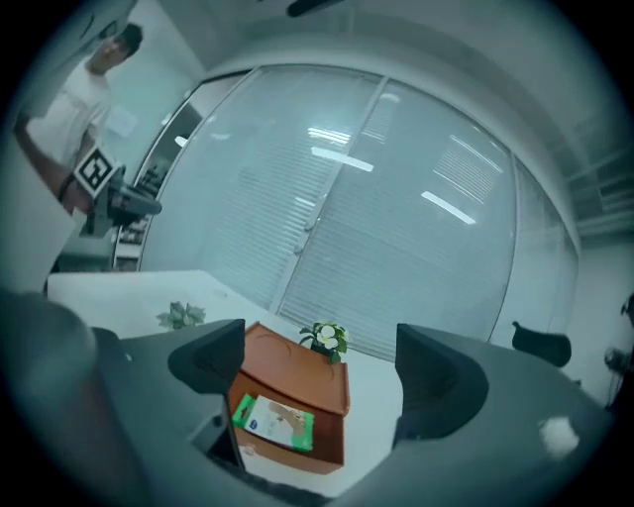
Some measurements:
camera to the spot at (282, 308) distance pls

~559 mm.

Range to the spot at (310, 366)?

~284 mm.

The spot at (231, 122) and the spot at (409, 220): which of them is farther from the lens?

The spot at (231, 122).

